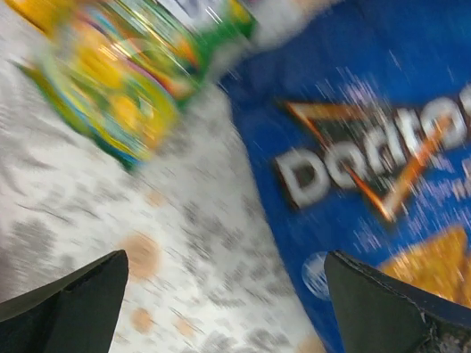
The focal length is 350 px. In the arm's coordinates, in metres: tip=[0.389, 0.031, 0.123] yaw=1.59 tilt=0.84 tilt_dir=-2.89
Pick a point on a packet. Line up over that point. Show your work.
Packet: at (372, 120)
Spot straight below the gripper: (267, 231)
Gap right in the image: about 0.070 m
Gap up in the image: about 0.075 m
Image right, in the arm's axes = (cos(yaw), sin(yaw)) = (cos(1.59), sin(1.59)) = (-0.019, 1.000)
Image up, in the arm's axes = (-sin(yaw), cos(yaw)) = (-1.000, -0.019)
Move = gap right * image right + gap up * image up = 0.070 * (-0.019, 1.000) + 0.075 * (-1.000, -0.019) = (-0.076, 0.069) m
Target = tip + move = (0.389, 0.031) + (-0.076, 0.069) = (0.313, 0.100) m
Distance to move = sqrt((-0.076)^2 + 0.069^2) = 0.103 m
Lined up before moving (within 0.02 m)? 0.103 >= 0.02, so no
